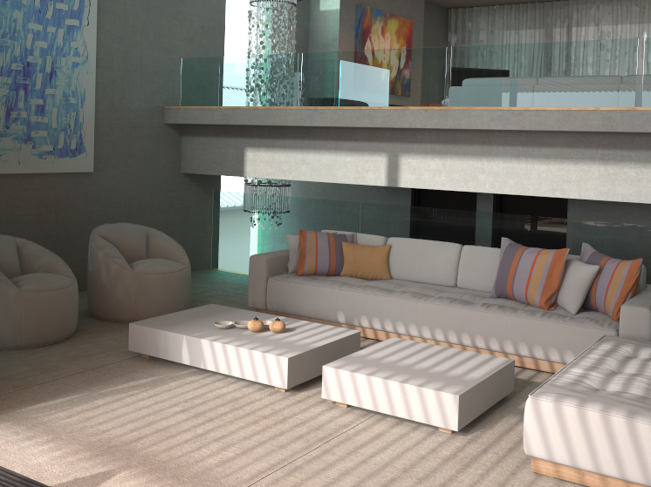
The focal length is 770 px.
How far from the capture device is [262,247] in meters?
9.13

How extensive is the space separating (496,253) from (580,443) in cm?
295

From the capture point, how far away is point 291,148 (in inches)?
321

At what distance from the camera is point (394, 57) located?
23.9 ft

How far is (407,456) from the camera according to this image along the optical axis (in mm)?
4132

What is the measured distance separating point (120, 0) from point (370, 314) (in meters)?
4.37

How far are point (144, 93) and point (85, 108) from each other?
2.78 feet

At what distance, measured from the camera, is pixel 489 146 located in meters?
6.94

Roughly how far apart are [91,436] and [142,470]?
1.81 ft

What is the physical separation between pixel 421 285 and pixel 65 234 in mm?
3609

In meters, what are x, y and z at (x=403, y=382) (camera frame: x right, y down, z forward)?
(0.45, 0.79, 4.55)

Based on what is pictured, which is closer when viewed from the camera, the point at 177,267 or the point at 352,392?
the point at 352,392

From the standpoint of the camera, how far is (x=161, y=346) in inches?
220

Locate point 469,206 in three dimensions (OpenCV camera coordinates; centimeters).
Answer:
(168, -43, 904)

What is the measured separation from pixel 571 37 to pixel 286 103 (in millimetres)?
7571

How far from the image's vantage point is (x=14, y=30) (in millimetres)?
6990

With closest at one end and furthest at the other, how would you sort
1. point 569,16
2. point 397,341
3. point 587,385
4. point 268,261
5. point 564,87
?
1. point 587,385
2. point 397,341
3. point 564,87
4. point 268,261
5. point 569,16

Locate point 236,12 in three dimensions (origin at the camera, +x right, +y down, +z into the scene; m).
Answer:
(-1.15, -2.99, 9.76)

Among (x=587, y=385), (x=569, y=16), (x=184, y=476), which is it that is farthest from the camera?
(x=569, y=16)

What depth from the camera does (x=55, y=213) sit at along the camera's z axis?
7668mm

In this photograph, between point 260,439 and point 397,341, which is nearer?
point 260,439

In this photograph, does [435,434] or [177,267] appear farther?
[177,267]

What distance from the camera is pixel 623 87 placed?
617cm
